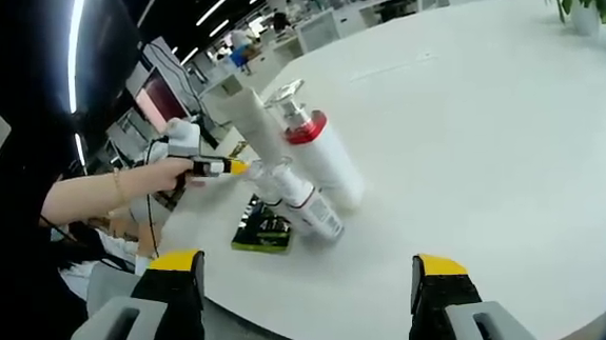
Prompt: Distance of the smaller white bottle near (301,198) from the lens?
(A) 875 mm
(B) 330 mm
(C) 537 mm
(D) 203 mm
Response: (D)

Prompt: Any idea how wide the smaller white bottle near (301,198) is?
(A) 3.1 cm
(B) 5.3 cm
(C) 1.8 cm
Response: (A)

